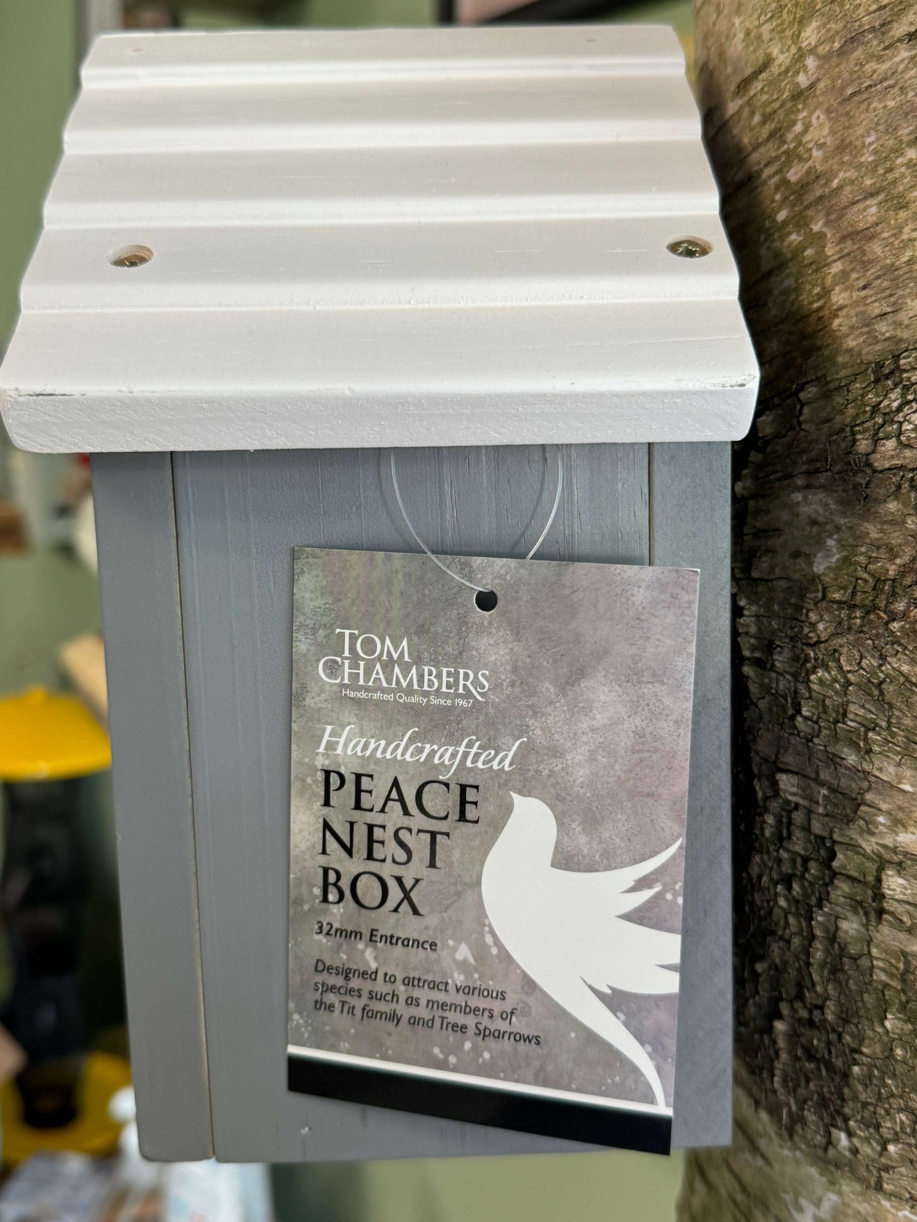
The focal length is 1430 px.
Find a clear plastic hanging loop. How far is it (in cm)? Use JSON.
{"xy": [439, 561], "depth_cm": 26.2}
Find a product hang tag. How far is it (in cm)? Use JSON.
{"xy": [489, 841], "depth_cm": 26.5}
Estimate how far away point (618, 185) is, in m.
0.265
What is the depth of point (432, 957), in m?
0.270
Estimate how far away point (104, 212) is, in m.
0.266
